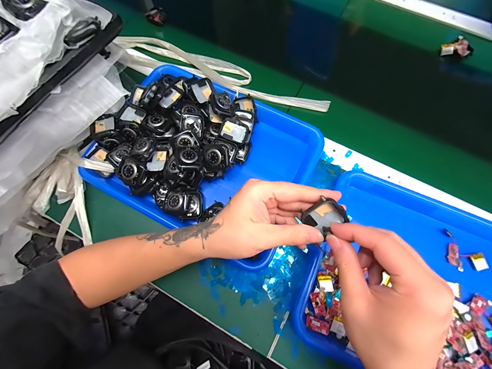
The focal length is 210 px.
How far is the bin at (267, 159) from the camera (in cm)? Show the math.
Edge pixels: (81, 169), (262, 268)
Real span ≈ 33.4 cm
Span in pixels = √((262 − 81)² + (268 − 169)²) = 206 px
Distance = focal length × real span ÷ span in pixels = 210 × 33.4 ÷ 206 = 34.0 cm
